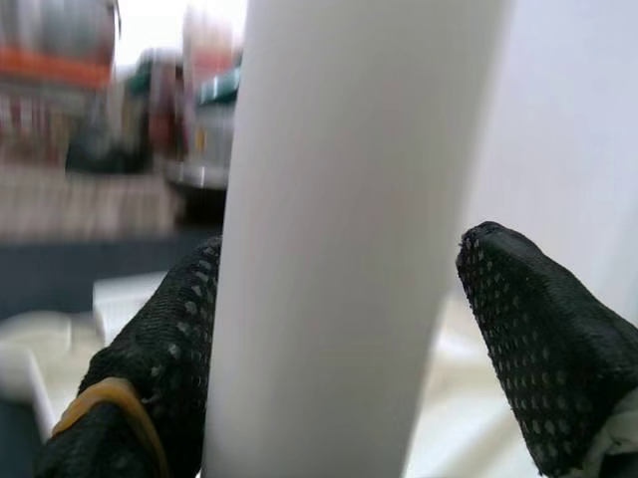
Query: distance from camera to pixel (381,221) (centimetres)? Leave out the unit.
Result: 5.7
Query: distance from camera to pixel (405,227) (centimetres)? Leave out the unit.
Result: 5.8
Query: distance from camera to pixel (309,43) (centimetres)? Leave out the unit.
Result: 5.3
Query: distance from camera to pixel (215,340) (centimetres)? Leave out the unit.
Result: 6.2
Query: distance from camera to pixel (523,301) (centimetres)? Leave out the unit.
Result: 6.9
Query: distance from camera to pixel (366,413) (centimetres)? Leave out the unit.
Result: 6.1
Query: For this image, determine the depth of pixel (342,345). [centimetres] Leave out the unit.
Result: 5.7
